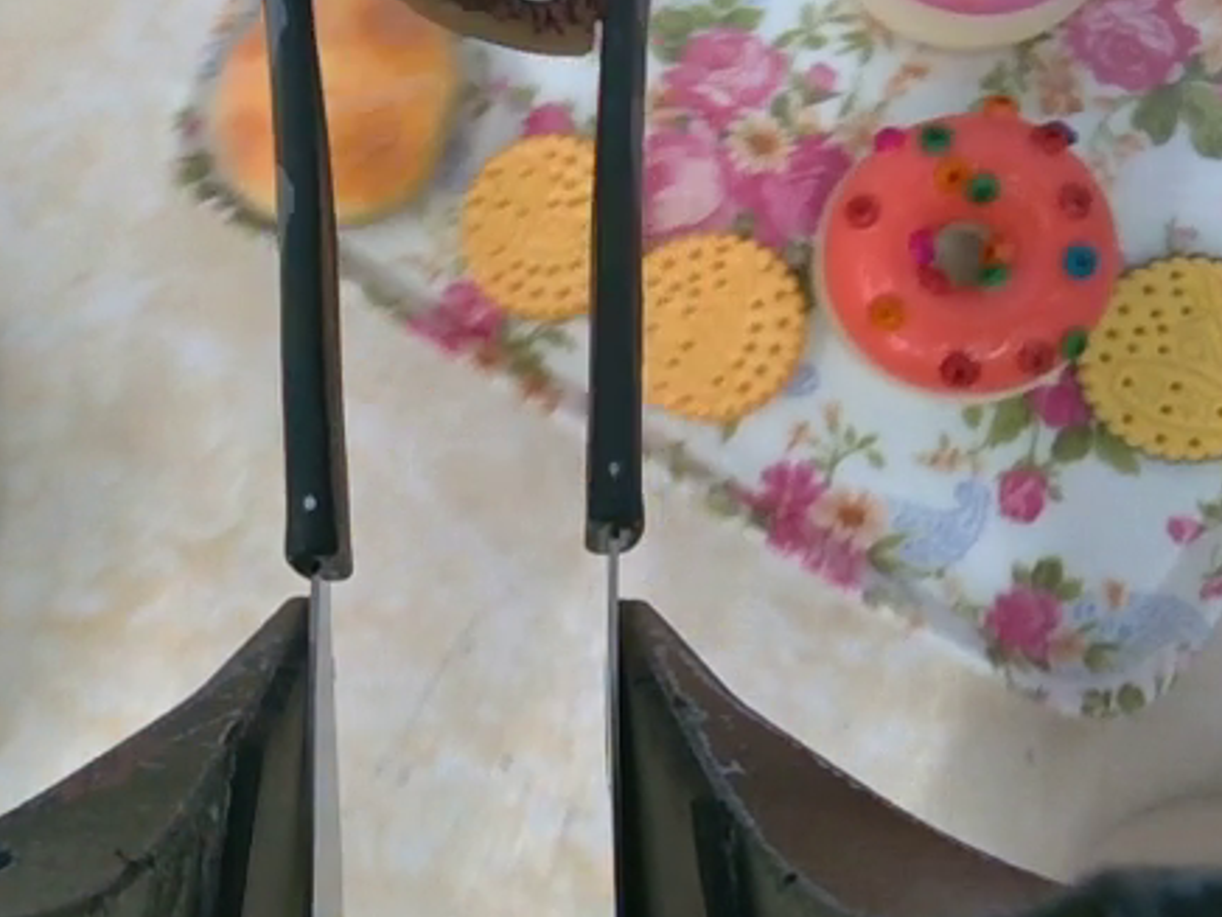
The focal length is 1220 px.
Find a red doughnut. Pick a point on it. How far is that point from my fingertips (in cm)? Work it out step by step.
Where the fingertips would meet: at (475, 624), depth ~ 14.9 cm
Red doughnut: at (973, 265), depth ~ 27.9 cm
Ahead = object depth - fingertip depth = 27.9 - 14.9 = 13.0 cm
Right of the fingertips ~ 11.2 cm
Down from the fingertips ~ -6.5 cm
Distance = sqrt(ahead**2 + right**2 + down**2) = sqrt(13.0**2 + 11.2**2 + (-6.5)**2) = 18.3 cm
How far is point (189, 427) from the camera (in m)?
0.348
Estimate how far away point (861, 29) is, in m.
0.311
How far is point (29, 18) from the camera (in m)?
0.367
